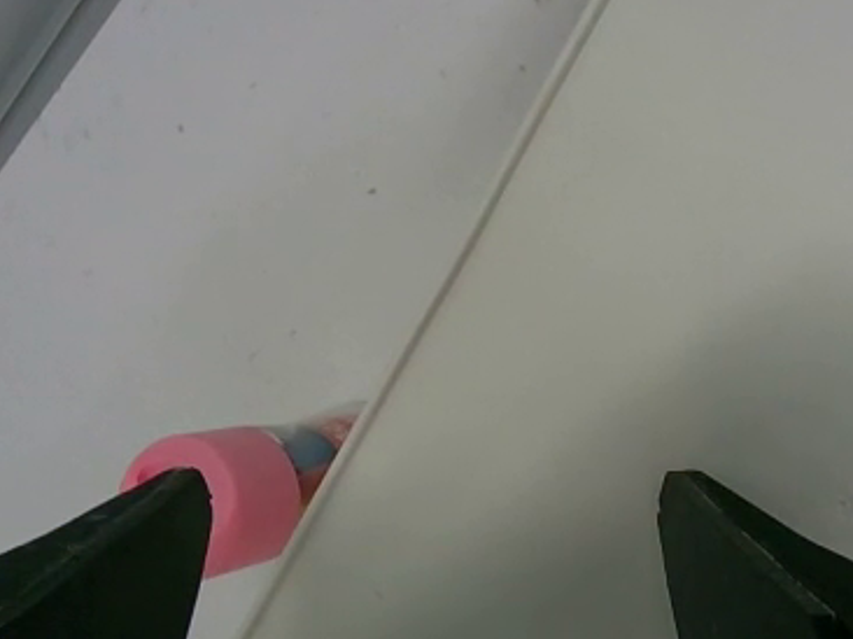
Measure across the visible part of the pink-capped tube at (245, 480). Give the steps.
Actual span: about 3.8 cm
Opposite edges: (236, 428), (259, 562)
Span in pixels = sqrt((259 - 236)^2 + (562 - 428)^2) = 136 px
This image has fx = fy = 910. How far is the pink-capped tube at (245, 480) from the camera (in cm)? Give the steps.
Distance from the camera = focal length * actual span / span in pixels = 910 * 3.8 / 136 = 25.4 cm
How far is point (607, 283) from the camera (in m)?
0.154
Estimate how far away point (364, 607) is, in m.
0.180
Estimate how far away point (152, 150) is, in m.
0.416
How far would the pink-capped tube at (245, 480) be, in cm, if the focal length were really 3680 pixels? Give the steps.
Distance from the camera = focal length * actual span / span in pixels = 3680 * 3.8 / 136 = 102.8 cm
